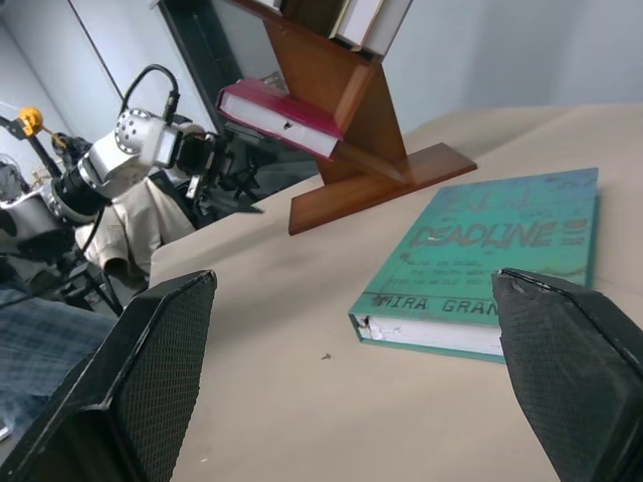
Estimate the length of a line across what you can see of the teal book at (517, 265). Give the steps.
Actual size ≈ 16.2 cm
Edge pixels: (384, 265), (592, 265)
Apparent size = 592 − 384 = 208 px
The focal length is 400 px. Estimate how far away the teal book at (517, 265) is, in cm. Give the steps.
Distance from the camera = focal length × actual size ÷ apparent size = 400 × 16.2 ÷ 208 = 31.2 cm
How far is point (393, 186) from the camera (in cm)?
60.2
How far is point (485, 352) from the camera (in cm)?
26.8
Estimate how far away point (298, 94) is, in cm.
62.1
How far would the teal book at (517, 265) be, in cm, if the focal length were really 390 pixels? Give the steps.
Distance from the camera = focal length × actual size ÷ apparent size = 390 × 16.2 ÷ 208 = 30.4 cm
